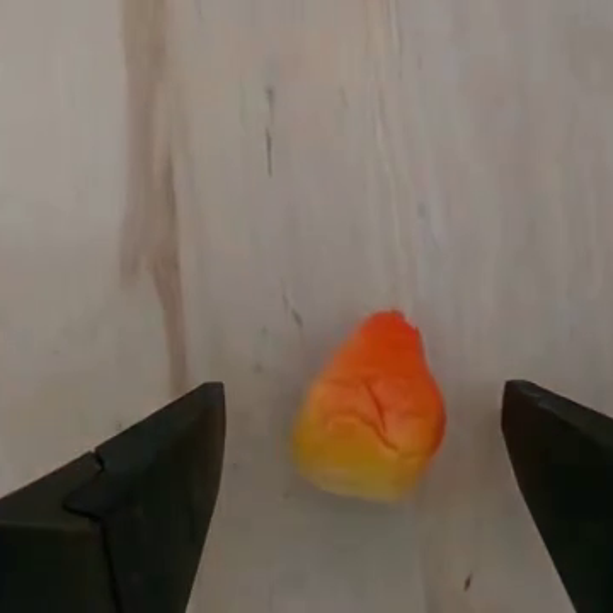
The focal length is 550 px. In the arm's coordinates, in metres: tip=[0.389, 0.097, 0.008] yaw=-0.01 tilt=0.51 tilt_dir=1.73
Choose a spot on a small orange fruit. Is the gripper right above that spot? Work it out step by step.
Small orange fruit: at (372, 416)
Going straight down, the gripper lands at: (362, 400)
Error right in the picture: about 0.002 m
Error up in the picture: about -0.002 m
Picture right, in the arm's axes = (cos(yaw), sin(yaw)) = (cos(-0.01), sin(-0.01)) = (1.000, -0.010)
Picture up, in the arm's axes = (-sin(yaw), cos(yaw)) = (0.010, 1.000)
Move = error right * picture right + error up * picture up = 0.002 * (1.000, -0.010) + (-0.002) * (0.010, 1.000) = (0.002, -0.002) m
Target = tip + move = (0.389, 0.097) + (0.002, -0.002) = (0.391, 0.095) m
Distance to move = sqrt(0.002^2 + (-0.002)^2) = 0.003 m
Lined up (within 0.02 m)? 0.003 < 0.02, so yes
